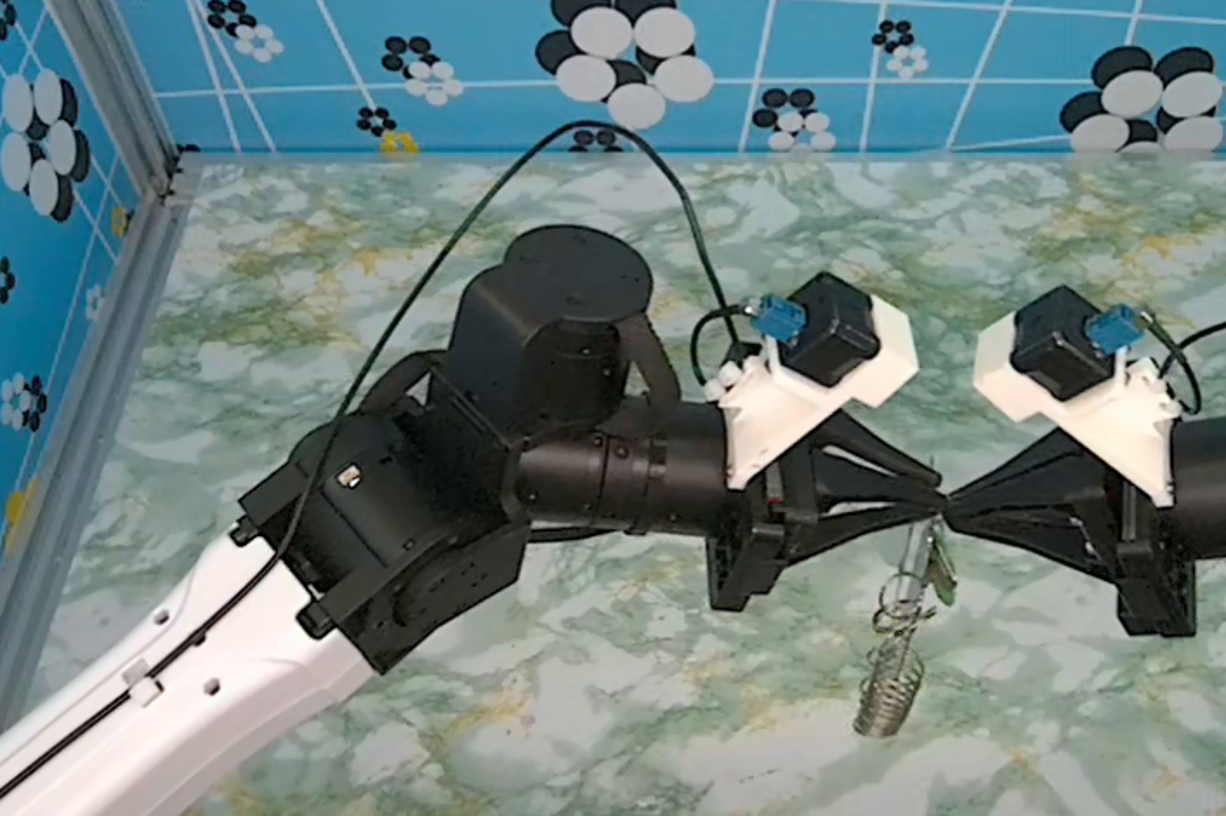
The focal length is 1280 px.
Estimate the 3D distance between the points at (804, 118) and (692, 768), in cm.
61.5
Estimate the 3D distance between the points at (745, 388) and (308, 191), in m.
0.817
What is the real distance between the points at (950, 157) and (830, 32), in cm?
19.2
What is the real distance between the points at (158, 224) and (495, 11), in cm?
38.9
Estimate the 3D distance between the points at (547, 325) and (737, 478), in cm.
11.1
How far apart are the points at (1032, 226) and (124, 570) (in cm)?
81.8
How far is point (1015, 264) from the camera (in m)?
1.146
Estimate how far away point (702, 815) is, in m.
0.848
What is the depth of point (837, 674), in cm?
90.8
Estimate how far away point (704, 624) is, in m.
0.931
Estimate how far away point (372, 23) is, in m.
1.155
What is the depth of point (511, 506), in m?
0.481
